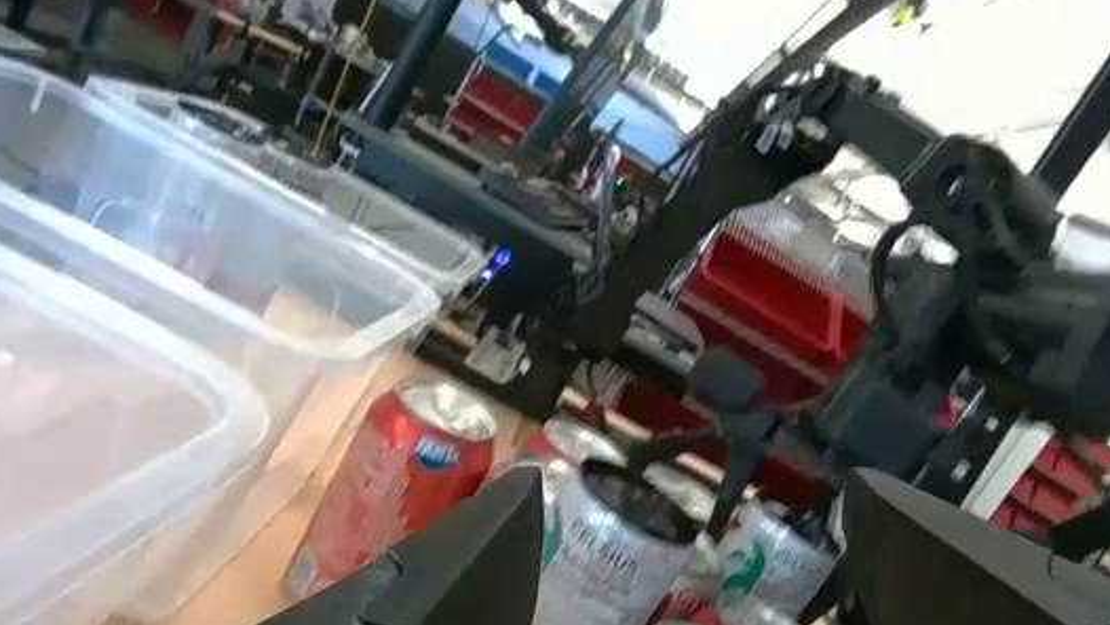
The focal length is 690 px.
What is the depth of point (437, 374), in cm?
72.9
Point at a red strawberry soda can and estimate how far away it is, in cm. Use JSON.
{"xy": [414, 465], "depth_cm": 31.0}
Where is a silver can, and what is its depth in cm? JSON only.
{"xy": [777, 566], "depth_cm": 34.2}
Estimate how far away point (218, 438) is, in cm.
16.9
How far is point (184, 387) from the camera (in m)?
0.187
